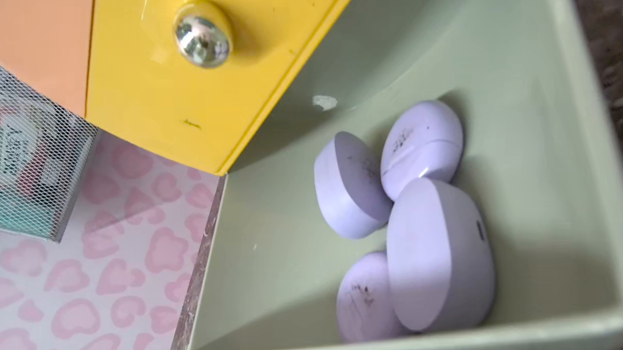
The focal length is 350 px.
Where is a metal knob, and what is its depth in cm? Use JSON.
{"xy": [202, 29], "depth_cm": 12.3}
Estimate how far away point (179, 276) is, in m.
0.747
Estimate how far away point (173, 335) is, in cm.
68.4
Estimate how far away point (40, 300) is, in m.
0.622
